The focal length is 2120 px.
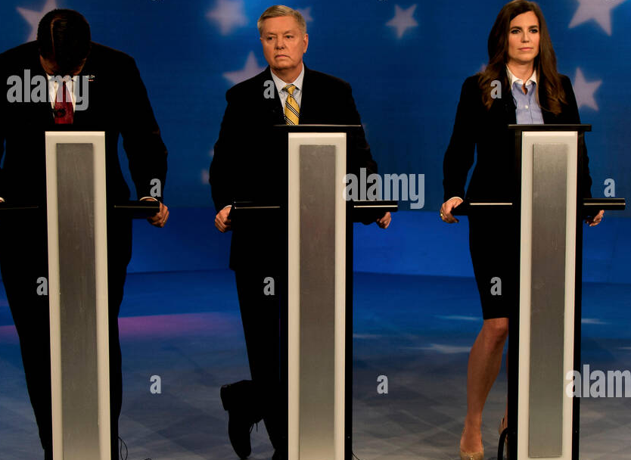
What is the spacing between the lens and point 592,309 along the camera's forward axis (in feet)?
42.9

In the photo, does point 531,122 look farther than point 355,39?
No

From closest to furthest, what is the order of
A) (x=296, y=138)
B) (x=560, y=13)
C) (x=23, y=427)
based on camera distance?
1. (x=296, y=138)
2. (x=23, y=427)
3. (x=560, y=13)

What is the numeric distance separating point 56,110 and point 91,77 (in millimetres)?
161

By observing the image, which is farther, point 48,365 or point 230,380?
point 230,380

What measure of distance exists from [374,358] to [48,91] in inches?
156

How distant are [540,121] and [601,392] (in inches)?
93.9

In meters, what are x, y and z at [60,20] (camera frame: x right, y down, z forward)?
(-0.82, -0.67, 6.84)

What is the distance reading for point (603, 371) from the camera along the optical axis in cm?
992

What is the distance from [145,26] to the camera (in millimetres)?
14909

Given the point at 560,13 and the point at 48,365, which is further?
the point at 560,13

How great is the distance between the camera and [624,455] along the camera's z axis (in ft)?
24.5

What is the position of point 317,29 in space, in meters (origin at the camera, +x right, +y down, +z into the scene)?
(0.01, -1.39, 14.75)

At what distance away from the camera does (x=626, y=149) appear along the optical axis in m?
14.6

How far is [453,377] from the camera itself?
981cm

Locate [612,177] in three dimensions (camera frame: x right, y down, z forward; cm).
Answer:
(204, -36, 1454)

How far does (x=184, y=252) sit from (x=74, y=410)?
31.0 feet

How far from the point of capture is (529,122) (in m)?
7.18

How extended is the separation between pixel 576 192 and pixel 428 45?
8236 millimetres

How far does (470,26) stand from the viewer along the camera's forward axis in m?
14.6

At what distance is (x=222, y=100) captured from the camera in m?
15.1

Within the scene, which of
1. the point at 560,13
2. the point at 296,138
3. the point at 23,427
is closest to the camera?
the point at 296,138

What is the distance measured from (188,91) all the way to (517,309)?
346 inches
